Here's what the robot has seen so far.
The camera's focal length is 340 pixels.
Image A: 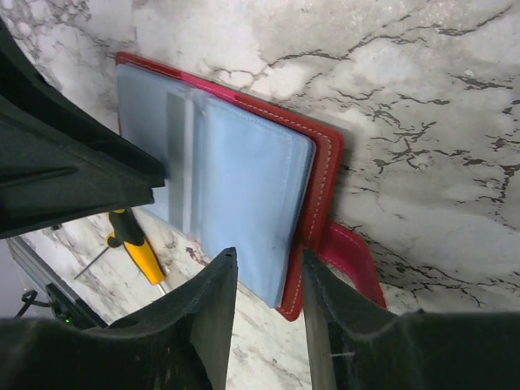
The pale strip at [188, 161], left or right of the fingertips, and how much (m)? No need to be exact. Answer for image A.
About 0.04 m to the left.
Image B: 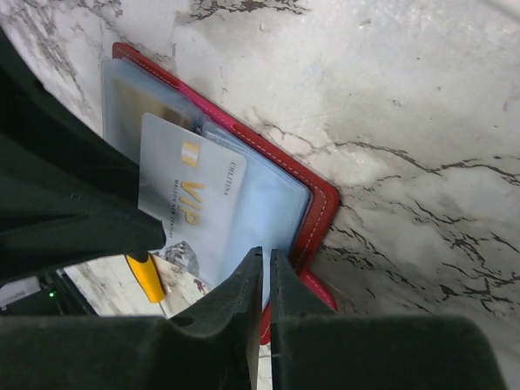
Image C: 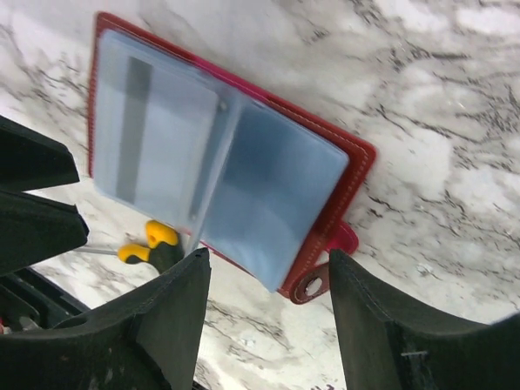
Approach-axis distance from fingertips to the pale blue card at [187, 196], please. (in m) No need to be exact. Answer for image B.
About 0.03 m.
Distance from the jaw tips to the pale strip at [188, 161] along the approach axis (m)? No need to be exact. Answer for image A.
About 0.06 m, forward only.
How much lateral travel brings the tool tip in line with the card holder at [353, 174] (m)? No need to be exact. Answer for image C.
Around 0.04 m to the right.
